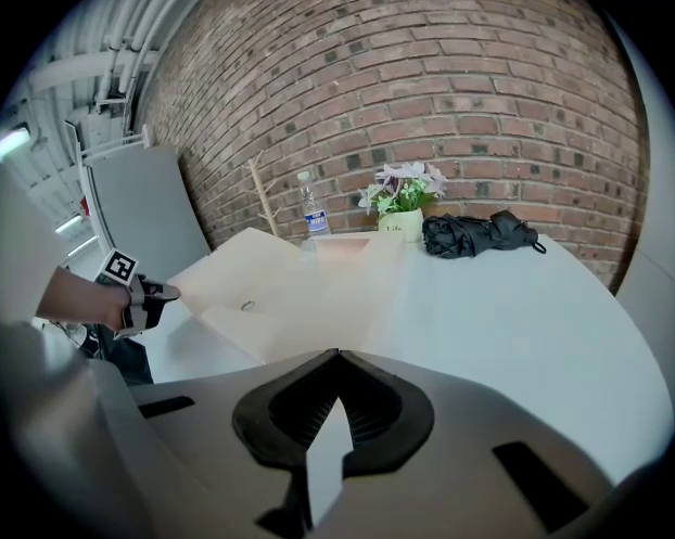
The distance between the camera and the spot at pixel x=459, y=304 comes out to 7.6 inches.
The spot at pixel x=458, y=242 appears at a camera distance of 10.1 inches.
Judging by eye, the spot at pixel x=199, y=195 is 30.7 inches from the camera.
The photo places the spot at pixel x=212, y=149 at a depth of 22.5 inches.
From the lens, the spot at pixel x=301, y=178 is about 15.9 inches away.
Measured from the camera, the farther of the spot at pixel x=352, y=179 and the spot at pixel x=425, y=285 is the spot at pixel x=352, y=179.
